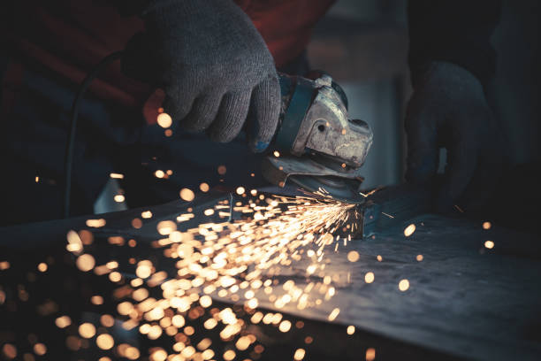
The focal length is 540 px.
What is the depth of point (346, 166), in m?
0.586
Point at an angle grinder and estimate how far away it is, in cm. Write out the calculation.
Pixel: (317, 140)
Edges: (301, 77), (333, 198)
Size in the image = √((333 - 301)² + (198 - 77)²) = 125 px
Physical size ≈ 13.0 cm
Distance = focal length × physical size / size in the image = 540 × 13.0 / 125 = 56.2 cm
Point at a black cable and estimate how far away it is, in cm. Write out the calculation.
Pixel: (74, 127)
Edges: (64, 216), (108, 55)
Size in the image = √((108 - 64)² + (216 - 55)²) = 167 px
Physical size ≈ 19.3 cm
Distance = focal length × physical size / size in the image = 540 × 19.3 / 167 = 62.4 cm
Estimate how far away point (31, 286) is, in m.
0.466
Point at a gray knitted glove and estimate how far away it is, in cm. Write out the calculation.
Pixel: (455, 131)
Edges: (438, 62), (468, 205)
Size in the image = √((468 - 438)² + (205 - 62)²) = 146 px
Physical size ≈ 19.2 cm
Distance = focal length × physical size / size in the image = 540 × 19.2 / 146 = 71.0 cm
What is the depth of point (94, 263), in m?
0.461
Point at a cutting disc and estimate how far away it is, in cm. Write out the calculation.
Pixel: (331, 187)
Edges: (289, 176), (363, 196)
Size in the image = √((363 - 289)² + (196 - 176)²) = 77 px
Physical size ≈ 8.2 cm
Distance = focal length × physical size / size in the image = 540 × 8.2 / 77 = 57.5 cm
